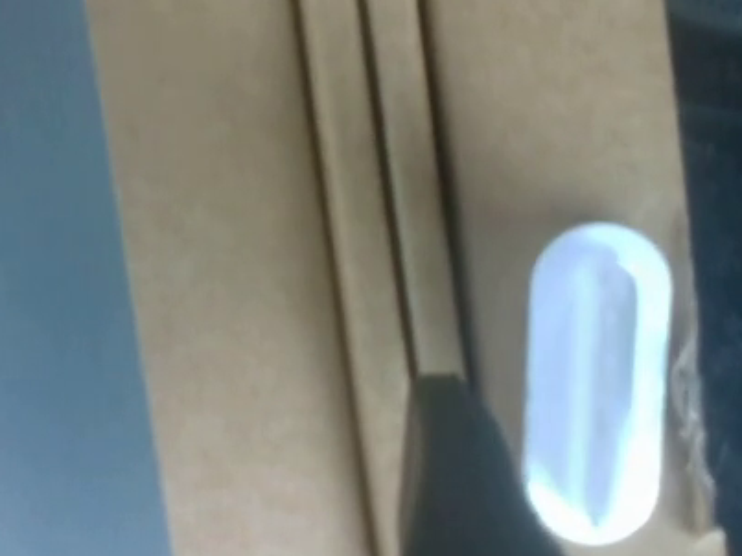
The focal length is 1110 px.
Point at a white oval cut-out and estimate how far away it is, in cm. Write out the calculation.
Location: (601, 286)
Edges: (591, 544), (603, 224)
Apparent size = √((603 − 591)² + (544 − 224)²) = 320 px
True size ≈ 4.0 cm
Distance from the camera = focal length × true size / apparent size = 1110 × 4.0 / 320 = 13.9 cm
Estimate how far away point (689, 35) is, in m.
0.14
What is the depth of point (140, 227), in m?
0.13
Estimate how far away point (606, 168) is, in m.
0.13
